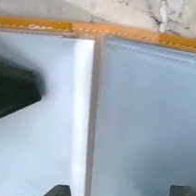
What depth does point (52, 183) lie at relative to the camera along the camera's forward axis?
0.19 meters

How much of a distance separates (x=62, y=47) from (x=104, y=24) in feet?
0.07

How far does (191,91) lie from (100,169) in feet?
0.18

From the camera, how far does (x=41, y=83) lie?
0.587ft

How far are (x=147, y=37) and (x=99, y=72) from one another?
0.02 meters

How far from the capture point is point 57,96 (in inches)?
6.98

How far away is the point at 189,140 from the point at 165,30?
45mm

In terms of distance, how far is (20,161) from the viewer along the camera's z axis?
0.642 ft

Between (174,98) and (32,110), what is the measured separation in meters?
0.07

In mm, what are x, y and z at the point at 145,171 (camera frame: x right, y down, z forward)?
(19, 30, 161)

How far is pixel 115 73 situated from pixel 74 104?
24mm

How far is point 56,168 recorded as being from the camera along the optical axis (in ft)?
0.61

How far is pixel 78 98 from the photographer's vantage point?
17.3 centimetres

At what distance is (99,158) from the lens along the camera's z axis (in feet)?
0.57

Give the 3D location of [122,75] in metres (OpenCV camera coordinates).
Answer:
(0.010, -0.009, 0.161)

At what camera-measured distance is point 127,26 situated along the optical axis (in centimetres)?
17.3

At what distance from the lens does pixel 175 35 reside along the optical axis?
0.516 ft

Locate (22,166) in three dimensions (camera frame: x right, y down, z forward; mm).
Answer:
(-36, 33, 196)
